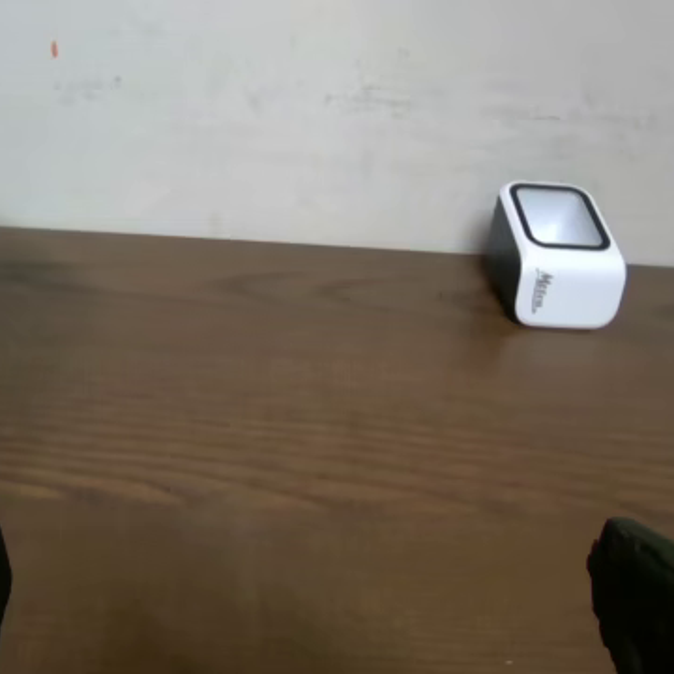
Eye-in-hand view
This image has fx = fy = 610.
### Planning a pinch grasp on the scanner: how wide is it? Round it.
roughly 12 centimeters

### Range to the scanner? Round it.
roughly 47 centimeters

